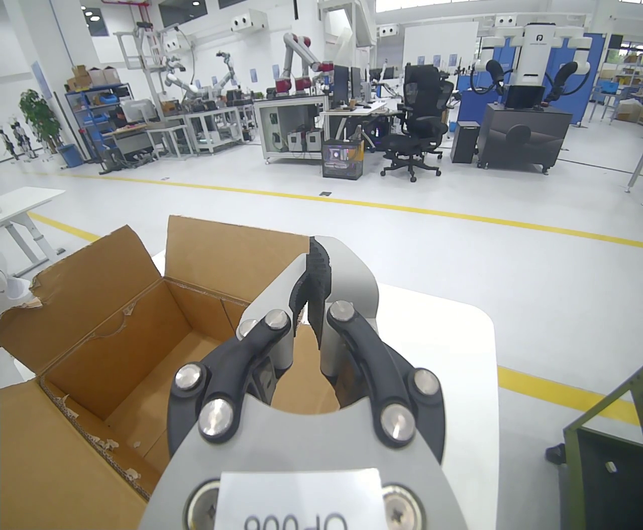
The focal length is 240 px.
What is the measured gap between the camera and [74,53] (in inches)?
156.95

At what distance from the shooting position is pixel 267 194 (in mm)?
2802

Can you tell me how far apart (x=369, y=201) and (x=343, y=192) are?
35.0 cm

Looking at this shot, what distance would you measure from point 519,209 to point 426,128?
1.39 metres

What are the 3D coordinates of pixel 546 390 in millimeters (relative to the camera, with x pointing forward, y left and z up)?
(909, -976, -539)

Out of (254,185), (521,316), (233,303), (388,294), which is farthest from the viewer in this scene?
(254,185)

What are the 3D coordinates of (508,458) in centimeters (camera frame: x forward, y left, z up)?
(75.6, -68.7, -68.8)

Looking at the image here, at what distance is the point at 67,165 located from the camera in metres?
4.73

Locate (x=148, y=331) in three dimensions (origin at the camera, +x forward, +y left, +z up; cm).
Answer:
(45.4, 30.8, -13.7)

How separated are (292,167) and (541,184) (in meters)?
3.08

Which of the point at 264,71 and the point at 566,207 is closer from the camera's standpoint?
the point at 566,207

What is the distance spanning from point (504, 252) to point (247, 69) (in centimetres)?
640.6

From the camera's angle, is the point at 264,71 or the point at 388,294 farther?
the point at 264,71

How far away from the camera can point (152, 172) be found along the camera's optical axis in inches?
159.92

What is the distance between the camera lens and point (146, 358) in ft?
1.50

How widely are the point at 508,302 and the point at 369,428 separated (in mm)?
1656

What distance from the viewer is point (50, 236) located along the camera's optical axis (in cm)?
244.7

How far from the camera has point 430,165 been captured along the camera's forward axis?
3.13m

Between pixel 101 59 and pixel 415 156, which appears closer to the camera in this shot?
pixel 415 156

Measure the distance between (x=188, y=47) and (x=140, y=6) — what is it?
1.46m

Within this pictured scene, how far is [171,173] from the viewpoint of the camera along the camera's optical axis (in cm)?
391.5

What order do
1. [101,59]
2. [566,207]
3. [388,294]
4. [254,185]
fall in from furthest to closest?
[101,59]
[254,185]
[566,207]
[388,294]

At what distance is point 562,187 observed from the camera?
7.915 feet
